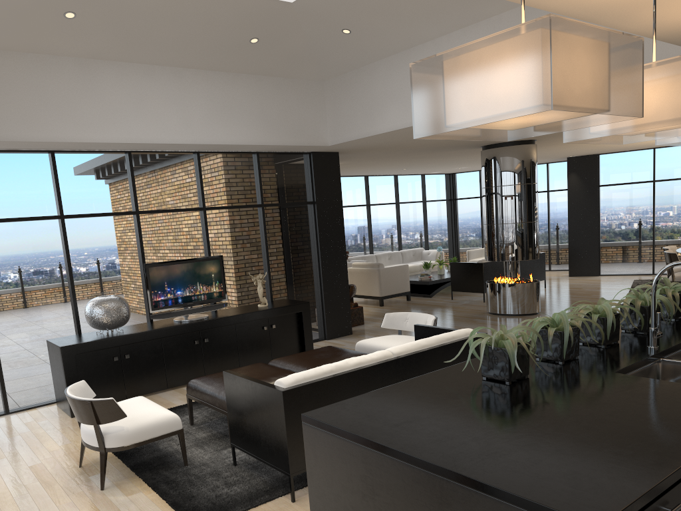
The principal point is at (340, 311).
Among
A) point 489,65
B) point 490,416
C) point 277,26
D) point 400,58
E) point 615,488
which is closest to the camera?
point 615,488

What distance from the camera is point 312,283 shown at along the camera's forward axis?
340 inches

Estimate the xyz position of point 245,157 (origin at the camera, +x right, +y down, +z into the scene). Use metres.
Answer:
(-1.26, -2.05, 7.79)

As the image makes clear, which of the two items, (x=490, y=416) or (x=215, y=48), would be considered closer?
(x=490, y=416)

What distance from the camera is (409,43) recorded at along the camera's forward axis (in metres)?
6.34

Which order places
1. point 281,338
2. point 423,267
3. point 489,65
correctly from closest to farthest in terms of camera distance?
1. point 489,65
2. point 281,338
3. point 423,267

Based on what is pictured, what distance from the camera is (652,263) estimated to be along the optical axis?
1298cm

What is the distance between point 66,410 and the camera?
19.9ft

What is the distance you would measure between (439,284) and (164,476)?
29.7 feet

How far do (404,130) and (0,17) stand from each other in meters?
4.11

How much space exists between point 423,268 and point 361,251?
156cm

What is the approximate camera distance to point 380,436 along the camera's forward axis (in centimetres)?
194

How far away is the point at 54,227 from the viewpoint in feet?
21.1

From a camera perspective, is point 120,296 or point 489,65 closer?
point 489,65

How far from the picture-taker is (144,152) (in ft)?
22.7

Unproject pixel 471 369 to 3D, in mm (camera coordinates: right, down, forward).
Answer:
(593, 261, 2652)

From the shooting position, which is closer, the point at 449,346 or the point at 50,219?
the point at 449,346

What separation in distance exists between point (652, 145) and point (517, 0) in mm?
10807

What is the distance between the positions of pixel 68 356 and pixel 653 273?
12015 millimetres

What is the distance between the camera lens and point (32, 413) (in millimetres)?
6208

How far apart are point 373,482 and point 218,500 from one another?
2.25 meters

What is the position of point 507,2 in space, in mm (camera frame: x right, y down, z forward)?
(1510, -2798, 5322)

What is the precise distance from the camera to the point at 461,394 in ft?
7.56
